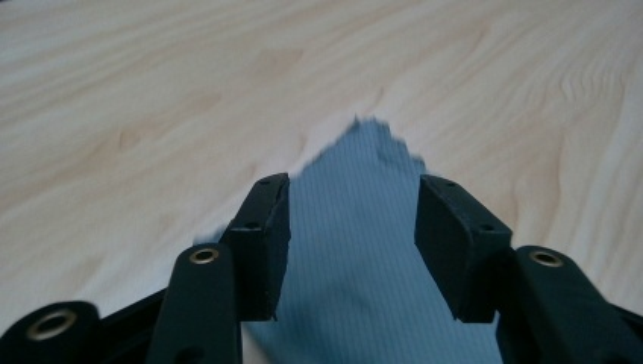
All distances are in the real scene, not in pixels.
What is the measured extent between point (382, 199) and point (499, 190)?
65mm

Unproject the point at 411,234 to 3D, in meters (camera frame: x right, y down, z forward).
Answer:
(0.044, 0.025, 0.161)

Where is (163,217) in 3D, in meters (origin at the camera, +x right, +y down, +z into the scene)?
(-0.078, 0.017, 0.160)

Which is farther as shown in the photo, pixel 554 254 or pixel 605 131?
pixel 605 131

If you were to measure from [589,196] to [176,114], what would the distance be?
0.237 m

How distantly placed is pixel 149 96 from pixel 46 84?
0.066 metres

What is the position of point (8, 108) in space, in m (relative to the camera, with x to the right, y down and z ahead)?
(-0.184, -0.043, 0.192)

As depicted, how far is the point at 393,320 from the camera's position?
13.9 centimetres

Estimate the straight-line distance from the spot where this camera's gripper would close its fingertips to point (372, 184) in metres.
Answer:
0.065

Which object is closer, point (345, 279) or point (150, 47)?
point (345, 279)

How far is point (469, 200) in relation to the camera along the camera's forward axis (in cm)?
8.6

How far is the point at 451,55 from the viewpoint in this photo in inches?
9.29

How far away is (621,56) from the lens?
24.4 centimetres

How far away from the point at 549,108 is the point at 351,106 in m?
0.130

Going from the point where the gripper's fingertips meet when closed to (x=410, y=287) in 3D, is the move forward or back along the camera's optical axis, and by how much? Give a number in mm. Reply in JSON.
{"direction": "forward", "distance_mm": 34}

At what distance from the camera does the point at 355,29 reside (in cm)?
24.7

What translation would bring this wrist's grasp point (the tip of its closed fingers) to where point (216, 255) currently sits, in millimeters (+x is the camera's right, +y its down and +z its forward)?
(-32, 8, -43)

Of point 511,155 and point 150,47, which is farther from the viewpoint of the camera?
point 150,47

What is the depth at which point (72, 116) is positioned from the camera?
0.628 ft

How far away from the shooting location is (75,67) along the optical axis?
21.3cm

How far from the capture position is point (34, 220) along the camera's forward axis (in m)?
0.156

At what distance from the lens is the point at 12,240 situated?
0.495 feet

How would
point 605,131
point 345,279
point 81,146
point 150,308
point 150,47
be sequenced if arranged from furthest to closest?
point 150,47, point 605,131, point 81,146, point 345,279, point 150,308

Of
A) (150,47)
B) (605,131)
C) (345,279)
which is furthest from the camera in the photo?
(150,47)

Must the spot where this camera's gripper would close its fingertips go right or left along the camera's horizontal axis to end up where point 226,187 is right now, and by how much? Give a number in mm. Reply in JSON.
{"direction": "left", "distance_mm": 59}

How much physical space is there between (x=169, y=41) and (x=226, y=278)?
0.222 m

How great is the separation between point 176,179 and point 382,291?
117 millimetres
